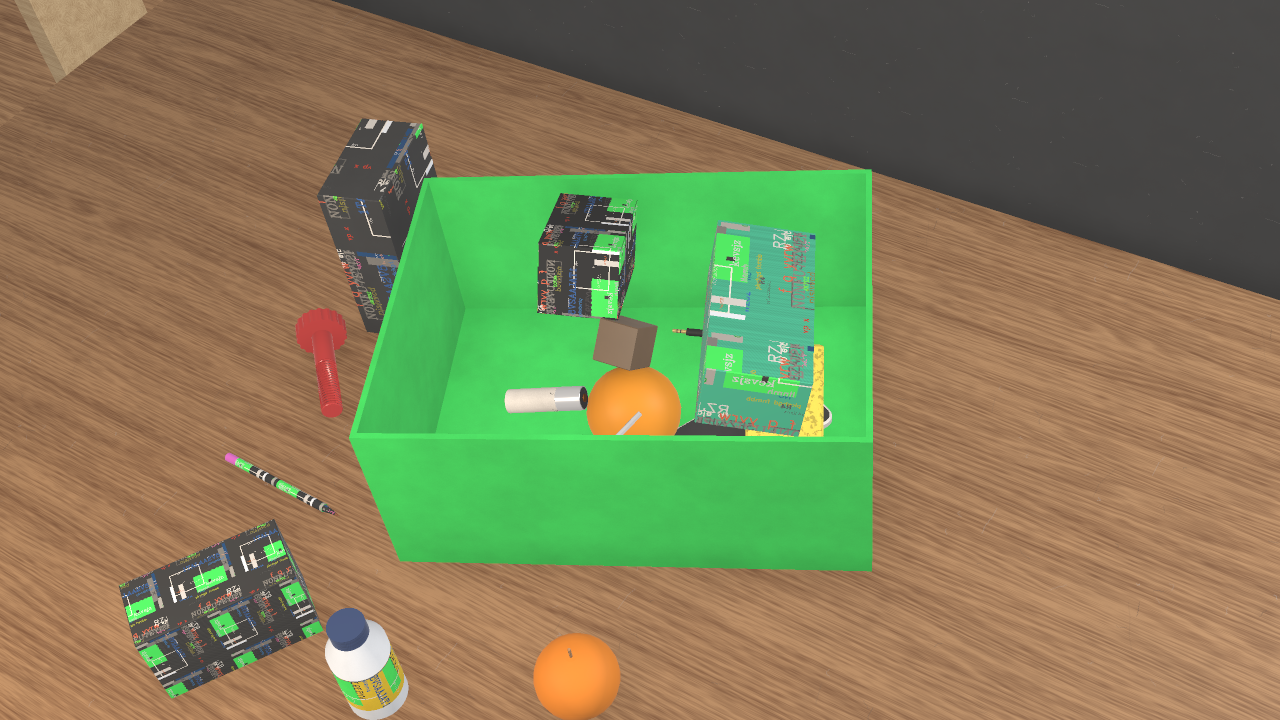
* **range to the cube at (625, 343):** 4.1 feet.
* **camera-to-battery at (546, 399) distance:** 4.2 feet.
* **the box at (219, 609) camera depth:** 3.8 feet.
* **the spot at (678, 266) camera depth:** 4.6 feet.
